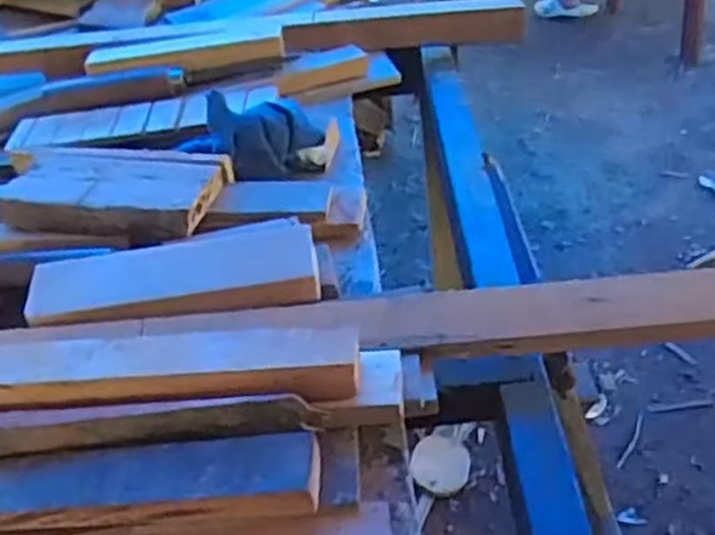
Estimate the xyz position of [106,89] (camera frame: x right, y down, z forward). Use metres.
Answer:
(-0.250, -0.178, 0.845)

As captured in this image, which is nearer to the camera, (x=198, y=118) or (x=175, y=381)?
(x=175, y=381)

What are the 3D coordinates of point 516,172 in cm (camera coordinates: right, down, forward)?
(34.9, -20.8, 181.9)

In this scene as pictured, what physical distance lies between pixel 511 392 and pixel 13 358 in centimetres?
30.8

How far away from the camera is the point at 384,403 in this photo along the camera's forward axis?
48.0cm

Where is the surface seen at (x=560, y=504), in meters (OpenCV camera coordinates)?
(0.121, 0.142, 0.493)

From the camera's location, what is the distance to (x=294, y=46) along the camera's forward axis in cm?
88.8

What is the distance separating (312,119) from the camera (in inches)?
30.11

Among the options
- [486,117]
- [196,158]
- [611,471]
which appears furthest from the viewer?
[486,117]

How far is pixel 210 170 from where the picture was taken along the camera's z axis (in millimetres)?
672

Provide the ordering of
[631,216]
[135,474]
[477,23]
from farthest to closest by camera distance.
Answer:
[631,216] > [477,23] > [135,474]

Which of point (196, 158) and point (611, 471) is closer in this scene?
point (196, 158)

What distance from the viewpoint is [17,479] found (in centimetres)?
46.9

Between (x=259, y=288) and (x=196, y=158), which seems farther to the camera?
(x=196, y=158)

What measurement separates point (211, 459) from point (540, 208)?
135.7cm

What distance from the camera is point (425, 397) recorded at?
52.0cm

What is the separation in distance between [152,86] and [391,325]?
43.2cm

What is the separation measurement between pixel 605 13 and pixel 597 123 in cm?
56.2

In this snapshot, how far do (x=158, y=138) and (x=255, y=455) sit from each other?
0.397m

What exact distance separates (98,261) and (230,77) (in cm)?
32.0

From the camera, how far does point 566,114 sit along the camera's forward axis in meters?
1.989

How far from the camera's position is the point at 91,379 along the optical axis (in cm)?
47.9

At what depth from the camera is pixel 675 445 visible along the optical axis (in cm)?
126.4
